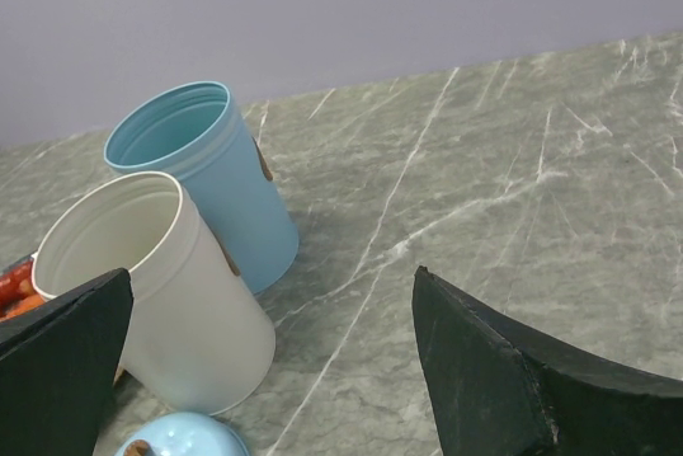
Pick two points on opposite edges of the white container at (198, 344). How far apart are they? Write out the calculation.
Actual span ≈ 18.3 cm
Edge pixels: (75, 203), (256, 385)
Apparent span = √((256 − 75)² + (385 − 203)²) = 257 px
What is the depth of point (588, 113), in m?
0.449
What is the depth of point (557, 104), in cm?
47.1
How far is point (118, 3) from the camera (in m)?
0.636
